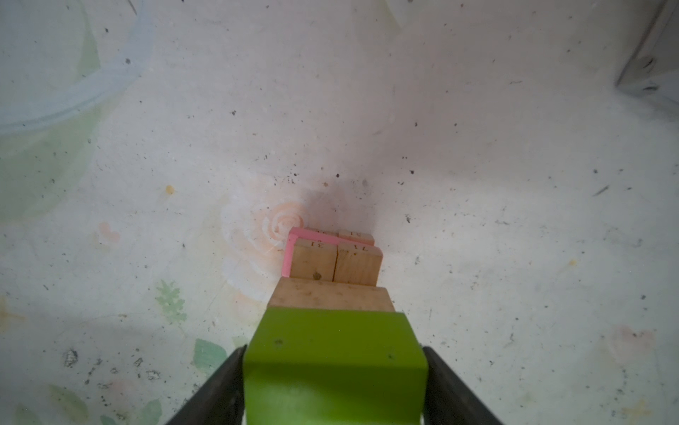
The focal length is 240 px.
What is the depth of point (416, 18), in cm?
14.6
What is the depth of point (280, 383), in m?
0.077
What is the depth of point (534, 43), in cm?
14.7
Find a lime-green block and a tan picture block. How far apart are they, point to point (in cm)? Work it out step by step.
Lime-green block: pixel (336, 366), depth ≈ 7.7 cm
Tan picture block: pixel (298, 293), depth ≈ 11.9 cm
Offset in the image plane ≈ 2.1 cm
Depth offset = 11.9 - 7.7 = 4.2 cm
Distance = sqrt(offset in the image plane^2 + depth offset^2) = sqrt(2.1^2 + 4.2^2) = 4.7 cm
